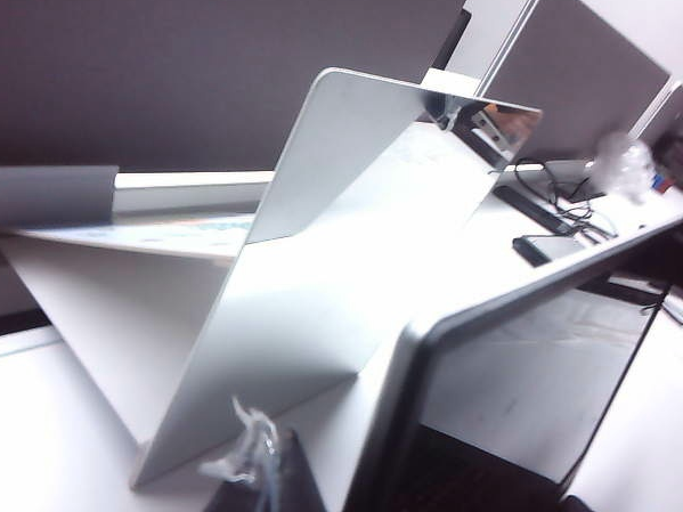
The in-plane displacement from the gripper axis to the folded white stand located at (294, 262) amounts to 6 mm left and 34 mm down.
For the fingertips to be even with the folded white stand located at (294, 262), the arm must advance 120 mm.
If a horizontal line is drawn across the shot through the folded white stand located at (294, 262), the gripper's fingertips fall below it.
